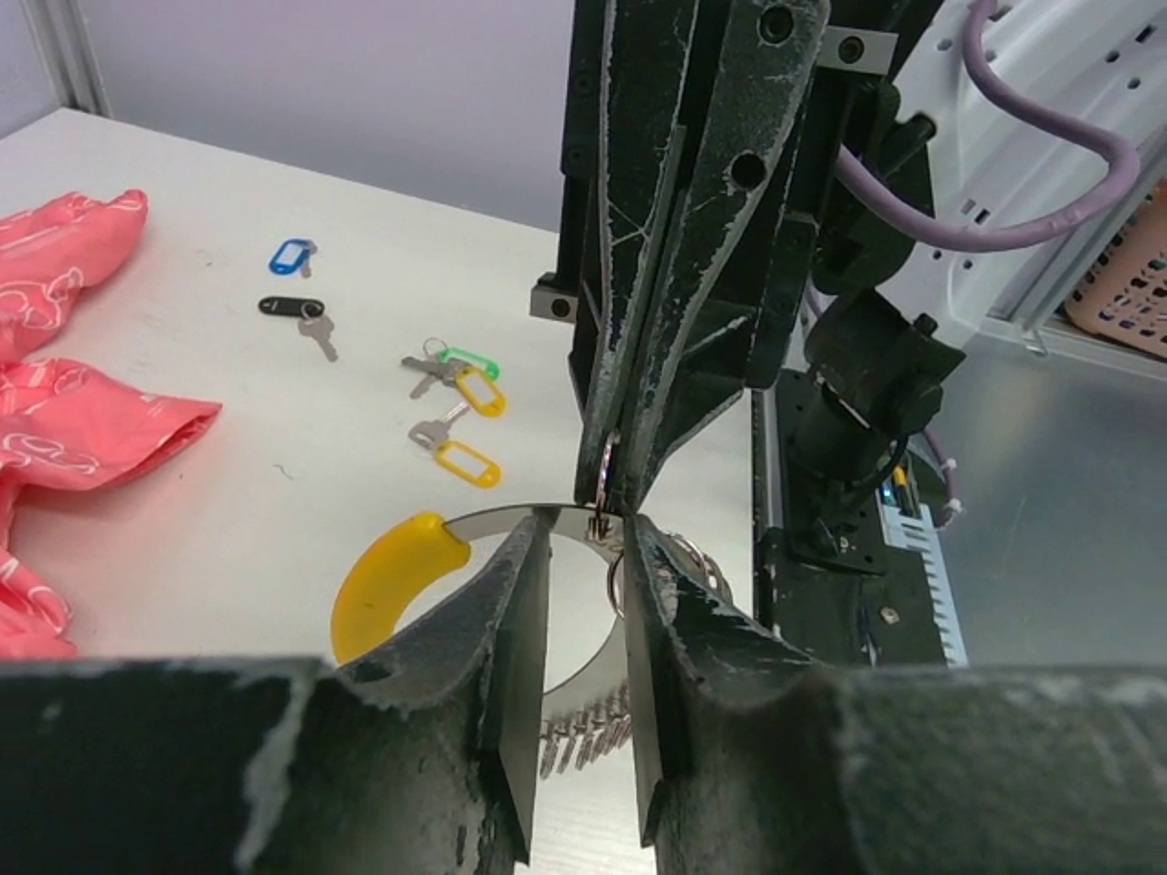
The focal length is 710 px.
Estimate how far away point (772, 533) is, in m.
0.484
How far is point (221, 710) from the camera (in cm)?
3.2
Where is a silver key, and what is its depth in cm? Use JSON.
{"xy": [318, 329], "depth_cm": 54.1}
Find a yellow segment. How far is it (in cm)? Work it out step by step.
Location: (414, 555)
Edges: (360, 558), (407, 606)
Size in pixels = √((407 − 360)² + (606 − 558)²) = 67 px
Physical size ≈ 1.6 cm
Distance = focal length × physical size ÷ size in pixels = 710 × 1.6 ÷ 67 = 17.0 cm
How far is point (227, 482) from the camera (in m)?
0.430
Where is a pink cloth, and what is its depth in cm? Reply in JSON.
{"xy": [79, 429], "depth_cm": 38.0}
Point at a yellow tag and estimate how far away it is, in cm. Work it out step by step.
Location: (456, 456)
Edges: (439, 447), (499, 481)
Size in pixels = √((499 − 439)² + (481 − 447)²) = 69 px
Physical size ≈ 4.8 cm
Distance = focal length × physical size ÷ size in pixels = 710 × 4.8 ÷ 69 = 49.4 cm
